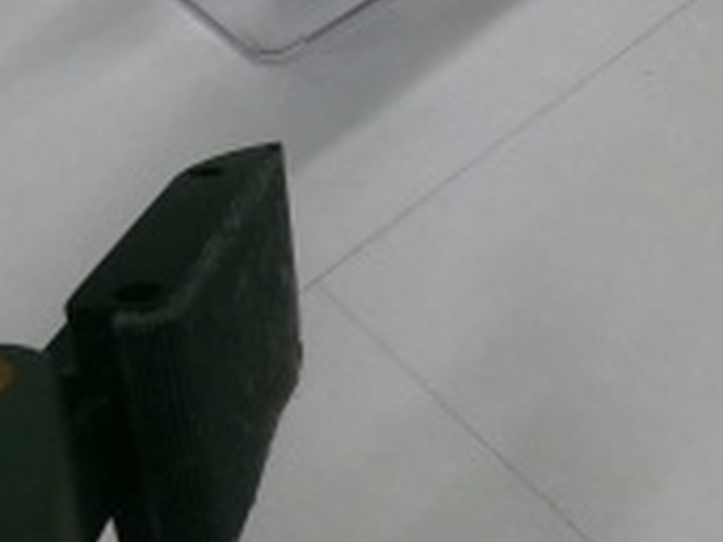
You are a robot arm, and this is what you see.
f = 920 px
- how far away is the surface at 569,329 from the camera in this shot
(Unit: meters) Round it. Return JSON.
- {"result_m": 0.17}
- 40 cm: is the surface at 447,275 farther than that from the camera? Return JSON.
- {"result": false}
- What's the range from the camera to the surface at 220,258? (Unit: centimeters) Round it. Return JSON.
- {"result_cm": 9}
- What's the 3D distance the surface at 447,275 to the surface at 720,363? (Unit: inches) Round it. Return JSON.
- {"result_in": 2}
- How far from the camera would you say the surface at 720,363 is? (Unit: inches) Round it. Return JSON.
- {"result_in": 7}
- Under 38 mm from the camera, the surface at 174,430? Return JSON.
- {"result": false}
